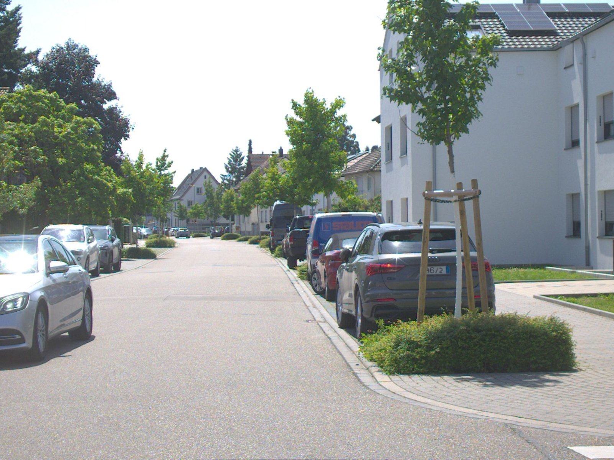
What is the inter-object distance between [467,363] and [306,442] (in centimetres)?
460

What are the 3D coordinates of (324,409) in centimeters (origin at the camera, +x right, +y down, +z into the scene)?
(15, 152, 1119)

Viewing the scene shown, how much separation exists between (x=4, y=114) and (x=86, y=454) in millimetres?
54500

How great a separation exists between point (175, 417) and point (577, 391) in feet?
12.7

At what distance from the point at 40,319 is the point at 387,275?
4576 millimetres

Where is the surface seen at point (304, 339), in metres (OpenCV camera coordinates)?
(-0.04, 1.55, 18.68)

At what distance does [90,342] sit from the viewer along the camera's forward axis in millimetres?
18142

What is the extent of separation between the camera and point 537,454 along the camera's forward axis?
29.0ft

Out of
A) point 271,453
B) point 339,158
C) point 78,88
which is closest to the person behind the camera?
point 271,453

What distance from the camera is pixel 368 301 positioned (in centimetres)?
1799

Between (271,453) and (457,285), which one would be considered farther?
(457,285)

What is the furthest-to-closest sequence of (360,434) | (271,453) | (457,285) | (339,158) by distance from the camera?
(339,158) > (457,285) > (360,434) > (271,453)

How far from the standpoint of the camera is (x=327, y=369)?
569 inches

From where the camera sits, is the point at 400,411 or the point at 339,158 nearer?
the point at 400,411

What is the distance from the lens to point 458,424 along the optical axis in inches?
402

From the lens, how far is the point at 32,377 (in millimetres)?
13816

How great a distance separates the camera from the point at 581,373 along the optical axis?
13.5 meters

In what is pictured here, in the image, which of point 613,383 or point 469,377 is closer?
point 613,383

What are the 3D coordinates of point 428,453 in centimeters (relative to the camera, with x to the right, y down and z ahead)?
(82, 149, 883)

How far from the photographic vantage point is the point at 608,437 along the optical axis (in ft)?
31.7

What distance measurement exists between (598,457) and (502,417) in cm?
195

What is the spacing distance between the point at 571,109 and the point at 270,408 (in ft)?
114

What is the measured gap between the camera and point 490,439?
9449 millimetres
